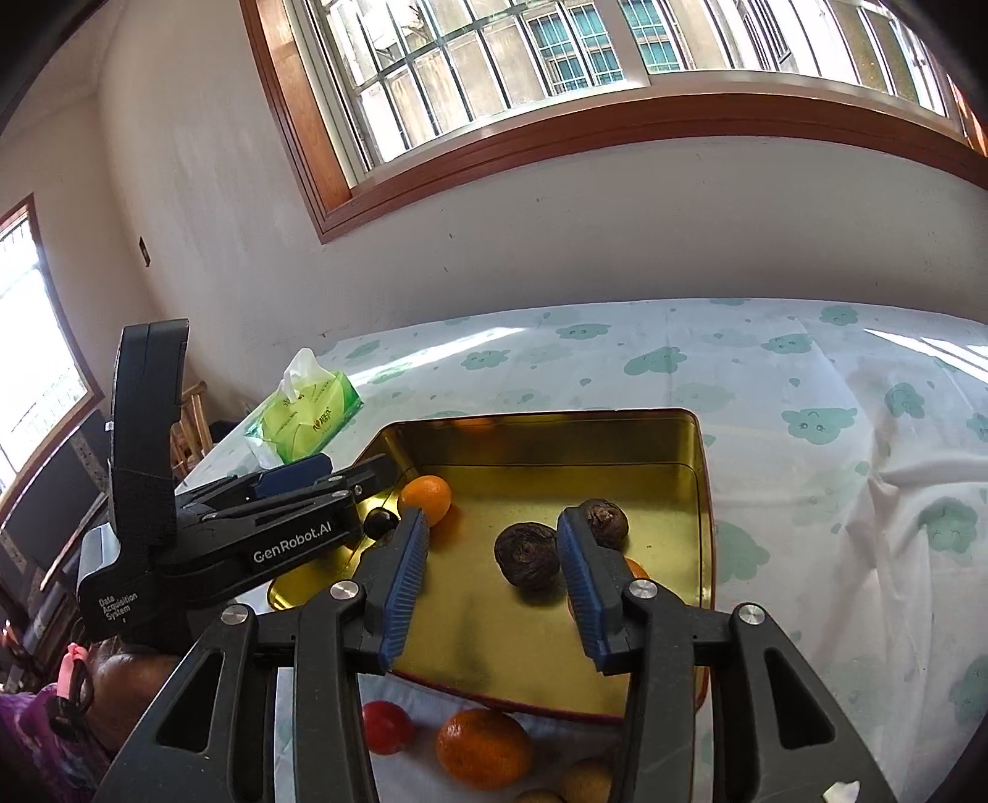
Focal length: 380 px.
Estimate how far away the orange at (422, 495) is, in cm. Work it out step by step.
Real size ~ 3.5 cm
Edge pixels: (404, 487), (449, 508)
Size in pixels = sqrt((449 - 404)**2 + (508 - 487)**2) = 50 px
Distance from the camera = focal length * real size / size in pixels = 380 * 3.5 / 50 = 26.6 cm
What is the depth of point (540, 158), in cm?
48.7
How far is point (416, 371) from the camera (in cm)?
49.4
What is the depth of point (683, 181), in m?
0.42
